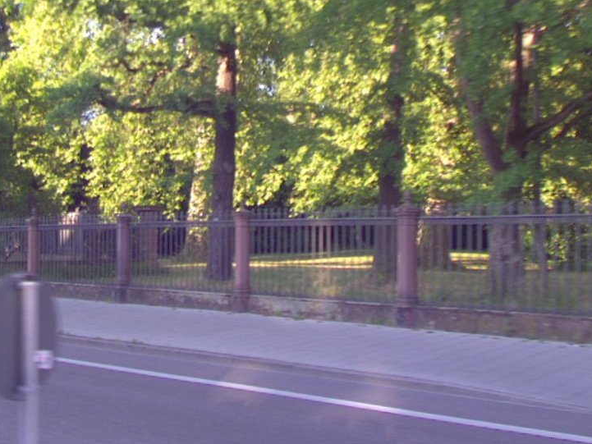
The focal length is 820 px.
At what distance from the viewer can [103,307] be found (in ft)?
59.6

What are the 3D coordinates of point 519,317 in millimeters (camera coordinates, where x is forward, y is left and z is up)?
(13369, -3316, -1418)

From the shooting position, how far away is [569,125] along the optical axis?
1776 centimetres

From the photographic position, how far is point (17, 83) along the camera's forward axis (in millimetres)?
24407

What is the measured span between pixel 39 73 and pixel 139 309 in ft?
36.5

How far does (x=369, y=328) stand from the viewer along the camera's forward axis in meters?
14.3

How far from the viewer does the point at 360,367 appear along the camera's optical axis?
10.7 meters

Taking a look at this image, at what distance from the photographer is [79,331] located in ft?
46.0

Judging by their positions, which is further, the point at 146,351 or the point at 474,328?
the point at 474,328

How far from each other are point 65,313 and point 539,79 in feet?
34.9

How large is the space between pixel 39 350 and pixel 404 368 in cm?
545

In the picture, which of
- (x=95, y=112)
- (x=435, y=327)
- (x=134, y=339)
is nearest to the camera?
(x=134, y=339)

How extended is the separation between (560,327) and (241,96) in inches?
411

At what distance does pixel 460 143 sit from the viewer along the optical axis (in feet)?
110

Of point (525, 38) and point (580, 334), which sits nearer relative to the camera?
point (580, 334)

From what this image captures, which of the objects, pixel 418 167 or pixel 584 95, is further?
pixel 418 167

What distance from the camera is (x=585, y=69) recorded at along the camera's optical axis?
55.6ft

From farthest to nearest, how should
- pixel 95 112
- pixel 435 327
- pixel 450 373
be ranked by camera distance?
pixel 95 112, pixel 435 327, pixel 450 373

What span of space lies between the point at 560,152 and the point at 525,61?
9.41 ft

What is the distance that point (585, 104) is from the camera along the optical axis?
16.9m

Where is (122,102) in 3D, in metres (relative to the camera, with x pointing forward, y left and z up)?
(20.31, 4.36, 2.96)

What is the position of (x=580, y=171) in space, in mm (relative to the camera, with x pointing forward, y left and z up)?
(17298, -5402, 951)

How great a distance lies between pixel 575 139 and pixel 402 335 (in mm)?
6514
